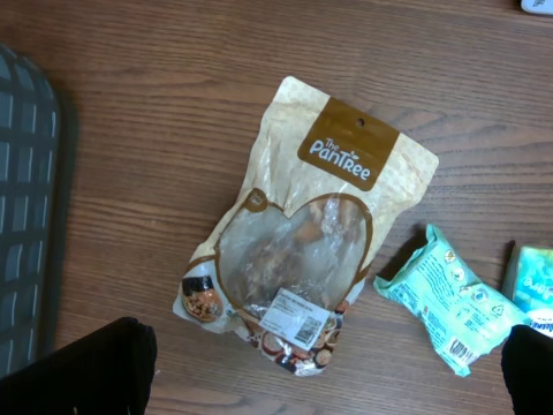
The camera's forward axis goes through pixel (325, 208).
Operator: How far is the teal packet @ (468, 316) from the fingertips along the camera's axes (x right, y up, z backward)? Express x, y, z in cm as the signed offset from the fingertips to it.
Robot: 12.0, -5.6, -21.5
